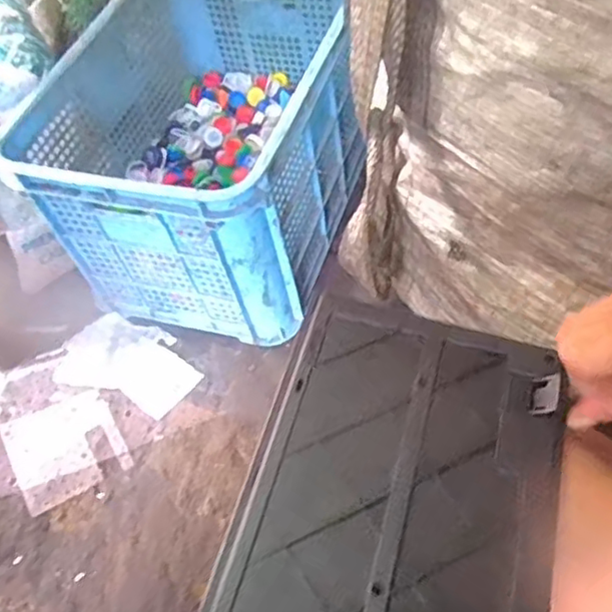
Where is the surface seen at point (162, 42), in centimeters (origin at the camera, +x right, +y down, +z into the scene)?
(-22.9, -42.5, 109.2)

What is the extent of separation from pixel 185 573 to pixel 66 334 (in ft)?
1.40

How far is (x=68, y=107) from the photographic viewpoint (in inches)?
35.62

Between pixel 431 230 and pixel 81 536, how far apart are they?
58.1 centimetres

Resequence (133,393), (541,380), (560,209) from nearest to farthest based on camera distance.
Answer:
(541,380) → (560,209) → (133,393)

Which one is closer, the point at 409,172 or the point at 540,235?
the point at 540,235

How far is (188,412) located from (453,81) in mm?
569

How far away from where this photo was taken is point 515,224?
616mm

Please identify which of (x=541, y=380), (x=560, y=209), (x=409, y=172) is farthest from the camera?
(x=409, y=172)

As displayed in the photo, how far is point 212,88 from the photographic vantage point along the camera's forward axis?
1.18 metres

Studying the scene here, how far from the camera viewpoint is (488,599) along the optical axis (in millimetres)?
272

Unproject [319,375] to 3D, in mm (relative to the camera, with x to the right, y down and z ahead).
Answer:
(7, 37, 333)

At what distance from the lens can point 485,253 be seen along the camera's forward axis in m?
0.70

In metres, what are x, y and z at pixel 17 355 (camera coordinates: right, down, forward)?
(-0.429, 0.076, 0.993)

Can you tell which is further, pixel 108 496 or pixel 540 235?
pixel 108 496

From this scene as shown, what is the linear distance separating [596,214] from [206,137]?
726mm

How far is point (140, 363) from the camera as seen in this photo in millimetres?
964

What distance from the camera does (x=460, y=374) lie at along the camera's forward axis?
0.34 m

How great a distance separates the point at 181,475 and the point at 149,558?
0.367 feet

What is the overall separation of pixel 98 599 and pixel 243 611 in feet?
1.90

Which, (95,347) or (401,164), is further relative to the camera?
(95,347)

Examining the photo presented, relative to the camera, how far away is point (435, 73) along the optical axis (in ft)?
1.94

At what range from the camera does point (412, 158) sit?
0.72 meters
